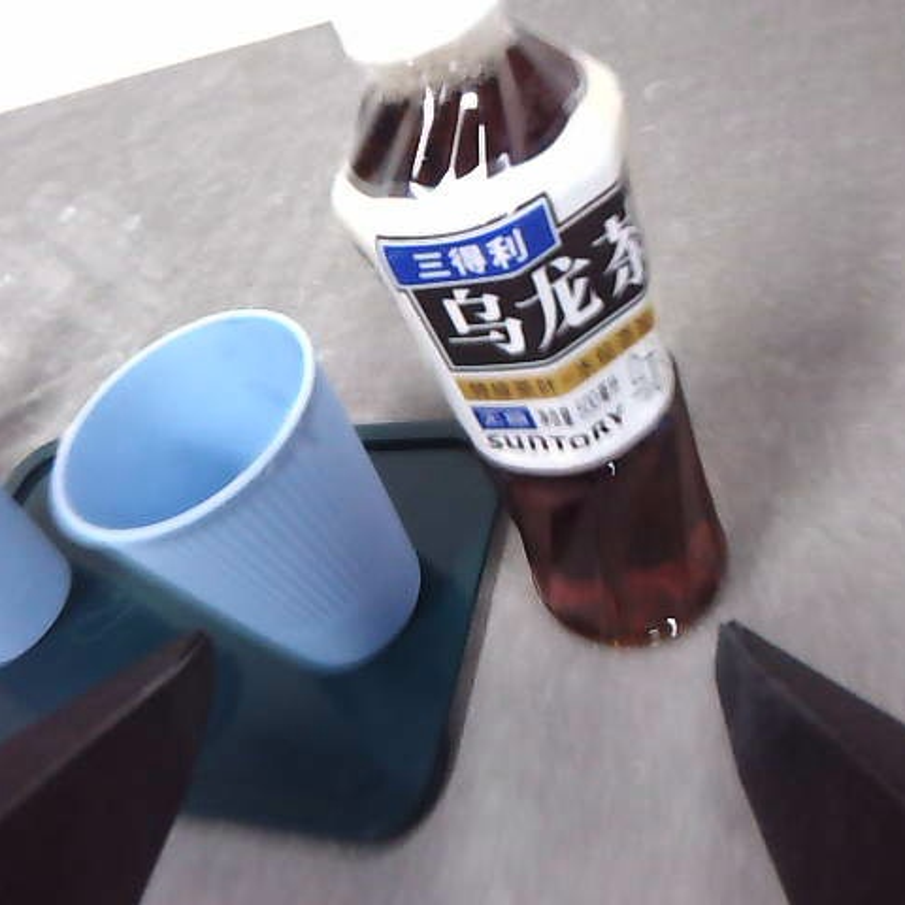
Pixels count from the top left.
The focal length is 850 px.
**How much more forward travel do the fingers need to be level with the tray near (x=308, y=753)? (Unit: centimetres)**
~12.3 cm.

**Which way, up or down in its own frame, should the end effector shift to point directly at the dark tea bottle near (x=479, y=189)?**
Up.

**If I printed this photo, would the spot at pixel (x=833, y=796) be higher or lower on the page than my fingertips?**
Lower.

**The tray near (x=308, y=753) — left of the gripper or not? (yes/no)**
Yes.

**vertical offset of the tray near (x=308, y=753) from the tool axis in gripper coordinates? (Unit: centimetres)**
12.4 cm down.

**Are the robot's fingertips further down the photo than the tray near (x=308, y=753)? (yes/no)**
No.

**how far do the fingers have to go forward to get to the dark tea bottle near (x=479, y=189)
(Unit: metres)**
~0.054 m.

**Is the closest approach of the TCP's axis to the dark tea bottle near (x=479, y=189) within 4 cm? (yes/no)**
No.

